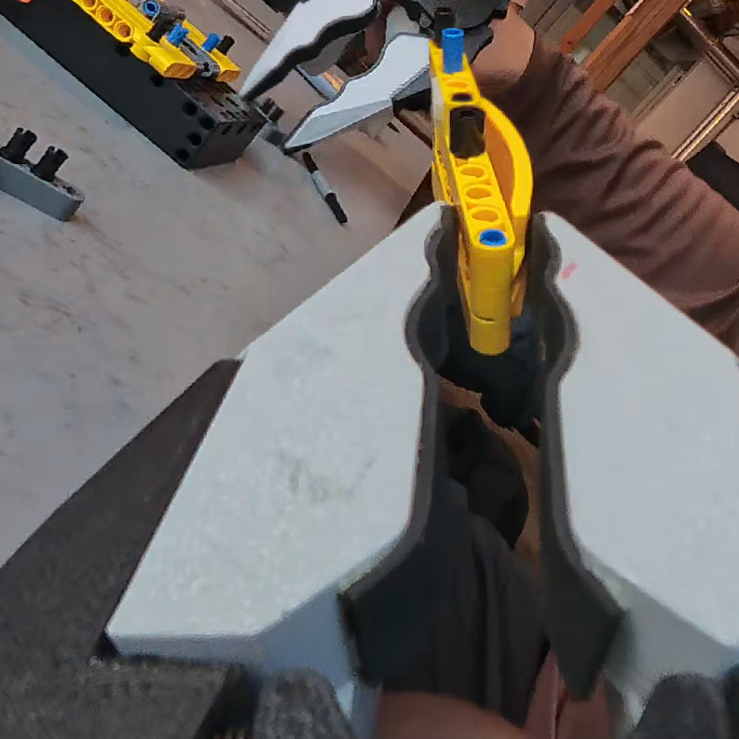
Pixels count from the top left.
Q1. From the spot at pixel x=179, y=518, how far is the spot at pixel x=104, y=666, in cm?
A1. Straight-line distance, the spot at pixel x=179, y=518 to the spot at pixel x=104, y=666: 1.5 cm.

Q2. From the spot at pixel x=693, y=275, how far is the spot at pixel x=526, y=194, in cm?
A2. Straight-line distance, the spot at pixel x=693, y=275 to the spot at pixel x=526, y=194: 38.5 cm.

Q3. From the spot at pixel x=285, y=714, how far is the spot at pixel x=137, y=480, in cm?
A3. Straight-line distance, the spot at pixel x=285, y=714 to the spot at pixel x=137, y=480: 3.2 cm.

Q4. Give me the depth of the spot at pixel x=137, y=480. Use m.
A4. The spot at pixel x=137, y=480 has a depth from the camera of 0.086 m.

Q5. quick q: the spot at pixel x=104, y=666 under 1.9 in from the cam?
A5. no

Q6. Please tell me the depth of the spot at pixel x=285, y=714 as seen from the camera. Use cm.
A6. The spot at pixel x=285, y=714 lies at roughly 6.4 cm from the camera.

